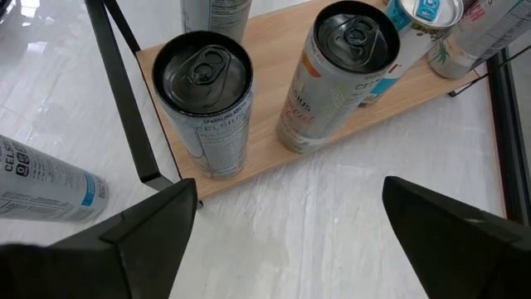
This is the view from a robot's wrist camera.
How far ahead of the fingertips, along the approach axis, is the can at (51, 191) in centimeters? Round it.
Looks like 9 cm.

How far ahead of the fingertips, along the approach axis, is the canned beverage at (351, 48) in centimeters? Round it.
Looks like 8 cm.

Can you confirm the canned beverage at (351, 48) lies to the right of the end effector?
yes

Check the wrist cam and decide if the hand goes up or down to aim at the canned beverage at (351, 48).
Head up to aim at the canned beverage at (351, 48).

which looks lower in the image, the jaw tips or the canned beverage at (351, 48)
In the image, the jaw tips appear lower than the canned beverage at (351, 48).

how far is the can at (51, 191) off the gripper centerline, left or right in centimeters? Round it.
Estimate: 18 cm to the left.

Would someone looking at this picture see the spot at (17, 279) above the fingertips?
No.

